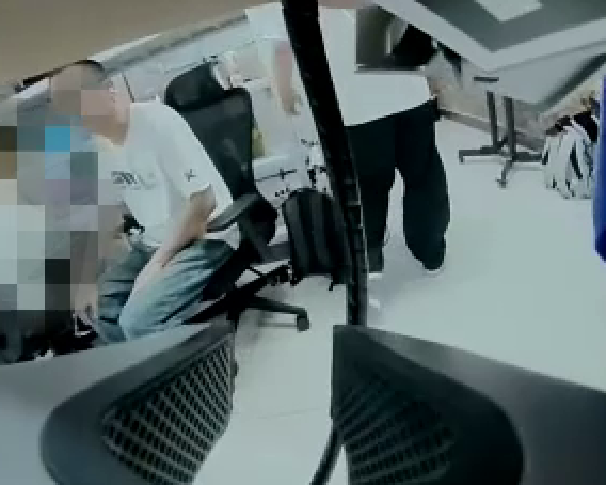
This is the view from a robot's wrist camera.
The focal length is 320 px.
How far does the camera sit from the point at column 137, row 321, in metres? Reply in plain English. Estimated at 0.815 m.
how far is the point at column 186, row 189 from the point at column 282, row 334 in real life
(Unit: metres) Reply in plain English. Around 0.721 m.
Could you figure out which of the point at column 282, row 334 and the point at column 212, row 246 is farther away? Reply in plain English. That's the point at column 282, row 334.
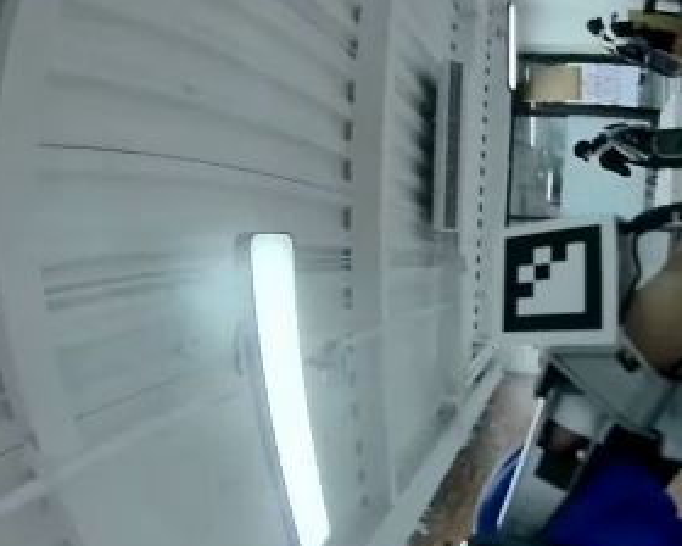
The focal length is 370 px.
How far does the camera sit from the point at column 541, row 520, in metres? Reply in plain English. Estimated at 0.140 m.
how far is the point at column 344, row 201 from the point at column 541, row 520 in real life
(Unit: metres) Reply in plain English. Around 2.114 m.
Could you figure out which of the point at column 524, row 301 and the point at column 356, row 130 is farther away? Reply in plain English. That's the point at column 356, row 130.
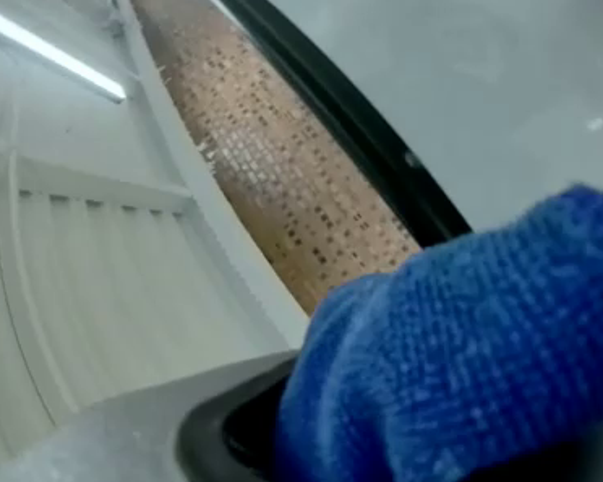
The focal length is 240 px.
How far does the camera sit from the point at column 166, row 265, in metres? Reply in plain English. Estimated at 1.360 m.
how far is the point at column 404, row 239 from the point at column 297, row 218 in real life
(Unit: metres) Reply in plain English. Around 0.640 m.
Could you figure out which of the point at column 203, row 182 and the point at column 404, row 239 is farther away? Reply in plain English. That's the point at column 203, row 182.
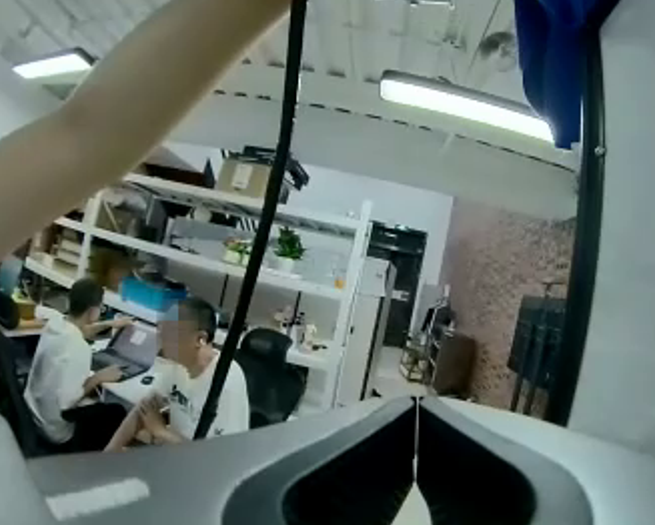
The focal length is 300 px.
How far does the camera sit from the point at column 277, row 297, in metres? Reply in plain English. Estimated at 2.390 m.
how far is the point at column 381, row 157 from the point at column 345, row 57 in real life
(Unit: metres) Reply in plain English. Around 0.849 m.
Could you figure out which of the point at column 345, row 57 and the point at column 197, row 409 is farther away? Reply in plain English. That's the point at column 345, row 57.
